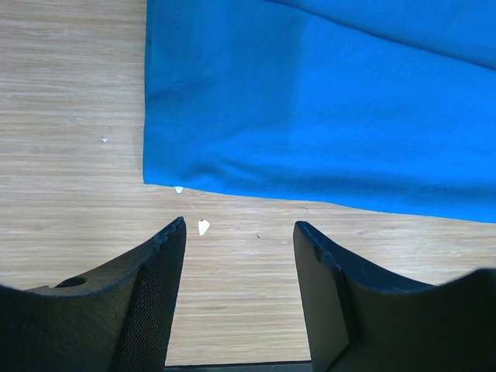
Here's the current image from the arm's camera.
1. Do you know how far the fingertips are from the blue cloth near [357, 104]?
It's 11.5 centimetres.
